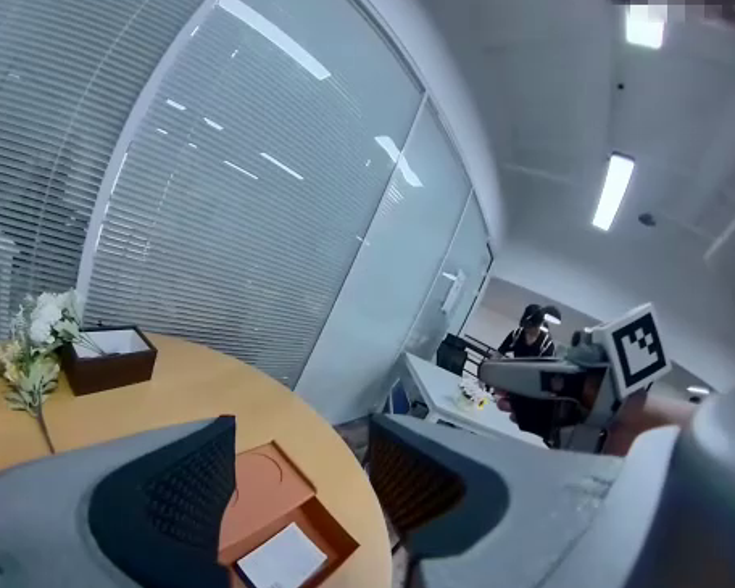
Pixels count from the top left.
I want the one farther from the camera, the box at (269, 488) or the surface at (282, 213).
The surface at (282, 213)
Can you tell how far the surface at (224, 476) is from the camera (cm)? Don't use digits.
Seven centimetres
Compute the depth of the surface at (468, 169) in camera coordinates. Answer in cm. Don't use digits.
One hundred ninety-seven centimetres
Give me the range from the camera to the surface at (258, 284). Answer in cm. Don't use digits.
Ninety-three centimetres
what is distance of the surface at (261, 82) to the camera
Answer in cm. Don't use digits.
Sixty-three centimetres
Does the camera see the surface at (263, 118) from a shorter distance than the surface at (324, 244)?
Yep
